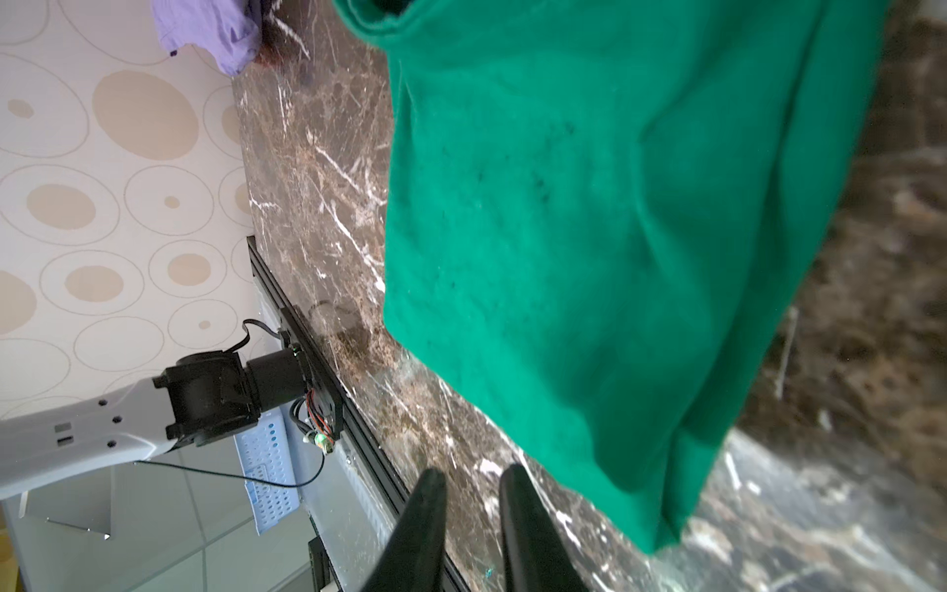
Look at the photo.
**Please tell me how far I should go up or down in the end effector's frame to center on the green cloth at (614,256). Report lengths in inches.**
It's 2.2 in up.

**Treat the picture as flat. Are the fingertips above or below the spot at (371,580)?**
The fingertips appear above the spot at (371,580) in the picture.

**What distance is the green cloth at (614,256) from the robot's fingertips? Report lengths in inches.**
It measures 2.8 in.

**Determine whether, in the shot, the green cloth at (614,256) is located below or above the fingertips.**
The green cloth at (614,256) appears above the fingertips in the shot.

